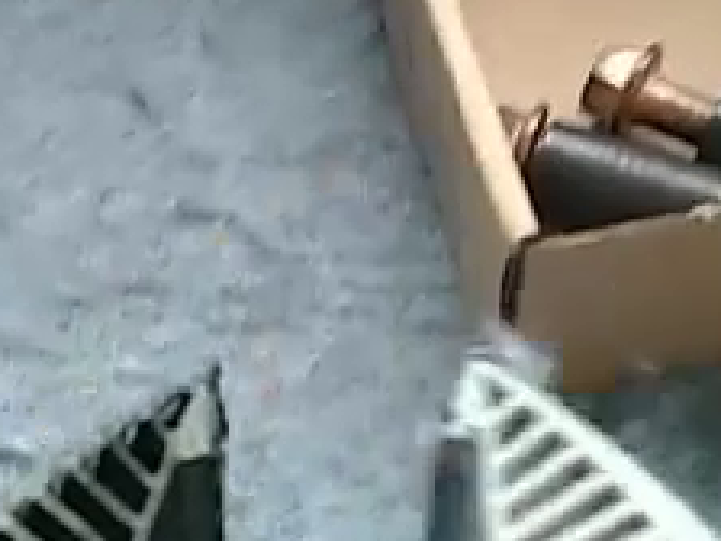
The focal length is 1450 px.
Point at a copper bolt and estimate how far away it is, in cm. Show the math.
Location: (622, 91)
Opposite edges: (585, 83), (703, 95)
Apparent size = √((703 − 585)² + (95 − 83)²) = 119 px
Actual size ≈ 2.1 cm
Depth = focal length × actual size ÷ apparent size = 1450 × 2.1 ÷ 119 = 25.6 cm
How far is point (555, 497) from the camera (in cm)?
10.6
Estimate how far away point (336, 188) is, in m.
0.273
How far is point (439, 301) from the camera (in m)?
0.257
